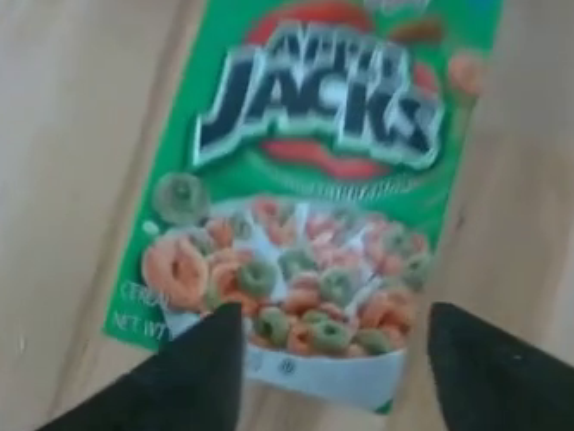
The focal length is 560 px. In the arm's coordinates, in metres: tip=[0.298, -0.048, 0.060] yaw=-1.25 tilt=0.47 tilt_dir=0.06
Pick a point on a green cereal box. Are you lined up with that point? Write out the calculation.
Green cereal box: pixel (292, 207)
Going straight down, the gripper lands at: (319, 320)
Gap right in the image ≈ -0.006 m
Gap up in the image ≈ 0.026 m
Image right, in the arm's axes = (cos(yaw), sin(yaw)) = (cos(-1.25), sin(-1.25)) = (0.315, -0.949)
Image up, in the arm's axes = (-sin(yaw), cos(yaw)) = (0.949, 0.315)
Move = gap right × image right + gap up × image up = -0.006 × (0.315, -0.949) + 0.026 × (0.949, 0.315) = (0.023, 0.014) m
Goal = tip + move = (0.298, -0.048) + (0.023, 0.014) = (0.321, -0.034) m
Distance to move = √(0.023² + 0.014²) = 0.027 m
Lined up (within 0.02 m)? 0.027 ≥ 0.02, so no
